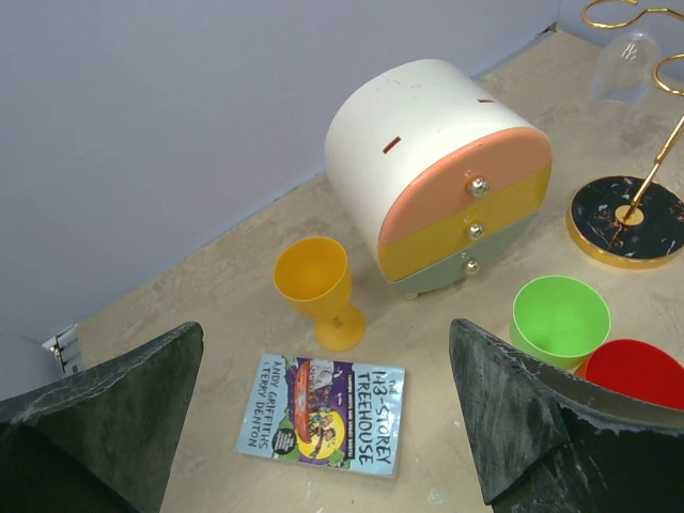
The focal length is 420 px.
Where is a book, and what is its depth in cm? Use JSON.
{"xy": [316, 412], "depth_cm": 52.0}
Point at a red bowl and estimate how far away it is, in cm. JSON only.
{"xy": [631, 368], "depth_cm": 37.4}
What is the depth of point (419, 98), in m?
0.452
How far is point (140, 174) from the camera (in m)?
0.606
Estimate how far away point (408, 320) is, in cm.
58.7
